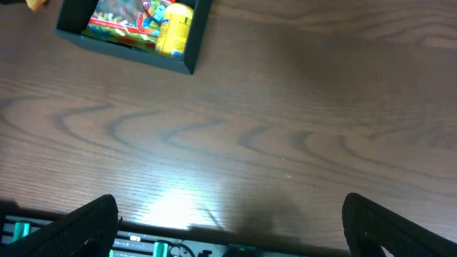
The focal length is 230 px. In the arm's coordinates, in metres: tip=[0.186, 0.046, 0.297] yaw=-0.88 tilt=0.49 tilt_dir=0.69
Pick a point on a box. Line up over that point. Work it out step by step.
Box: pixel (76, 10)
Where the gripper would land: (226, 158)
Gap right in the picture ≈ -0.249 m
Gap up in the picture ≈ 0.241 m
Picture right, in the arm's axes = (cos(yaw), sin(yaw)) = (cos(-0.88), sin(-0.88)) = (0.637, -0.771)
Picture up, in the arm's axes = (-sin(yaw), cos(yaw)) = (0.771, 0.637)
Move = gap right * picture right + gap up * picture up = -0.249 * (0.637, -0.771) + 0.241 * (0.771, 0.637) = (0.027, 0.345) m
Goal = tip + move = (0.186, 0.046) + (0.027, 0.345) = (0.213, 0.391) m
Length of the move = sqrt(0.027^2 + 0.345^2) = 0.346 m
Lined up before the move (within 0.02 m)? 0.346 >= 0.02, so no
